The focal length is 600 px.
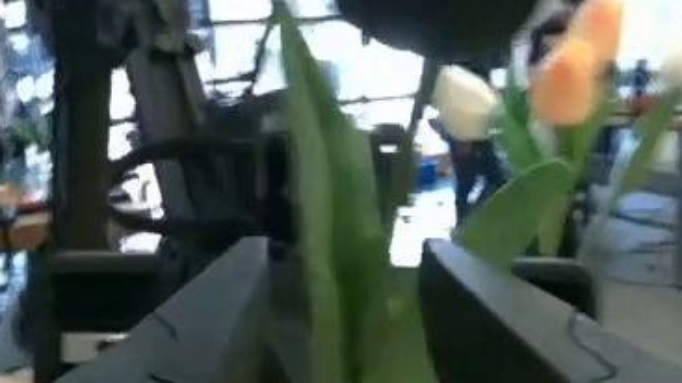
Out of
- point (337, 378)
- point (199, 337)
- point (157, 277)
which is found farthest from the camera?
point (157, 277)

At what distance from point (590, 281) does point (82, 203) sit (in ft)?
1.186

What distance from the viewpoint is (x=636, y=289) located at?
305.0 centimetres

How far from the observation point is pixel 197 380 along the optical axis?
6.0cm

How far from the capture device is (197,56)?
365mm

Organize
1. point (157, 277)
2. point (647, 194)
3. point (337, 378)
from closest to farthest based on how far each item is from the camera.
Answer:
point (337, 378)
point (157, 277)
point (647, 194)

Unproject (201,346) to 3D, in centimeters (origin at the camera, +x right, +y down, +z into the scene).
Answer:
(-1.5, 1.7, 6.6)

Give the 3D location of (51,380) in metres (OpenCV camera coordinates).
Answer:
(-0.092, 0.059, 0.187)

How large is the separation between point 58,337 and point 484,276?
0.155 m

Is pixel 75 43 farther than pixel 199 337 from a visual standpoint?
Yes

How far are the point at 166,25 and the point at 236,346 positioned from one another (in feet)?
1.038

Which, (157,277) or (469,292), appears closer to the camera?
(469,292)

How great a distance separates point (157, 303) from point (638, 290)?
3.216 meters

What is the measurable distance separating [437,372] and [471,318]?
1.7 centimetres

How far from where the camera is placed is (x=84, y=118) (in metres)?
0.419

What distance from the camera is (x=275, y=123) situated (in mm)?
274

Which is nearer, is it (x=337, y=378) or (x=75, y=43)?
(x=337, y=378)

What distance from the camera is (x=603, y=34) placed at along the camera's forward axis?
0.325 m

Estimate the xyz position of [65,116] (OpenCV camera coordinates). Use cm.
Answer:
(-19.6, -5.3, 41.5)

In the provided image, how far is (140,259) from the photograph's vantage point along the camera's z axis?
197 mm

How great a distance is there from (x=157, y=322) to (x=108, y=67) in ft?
1.265

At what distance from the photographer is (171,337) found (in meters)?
0.067

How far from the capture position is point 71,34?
1.250ft
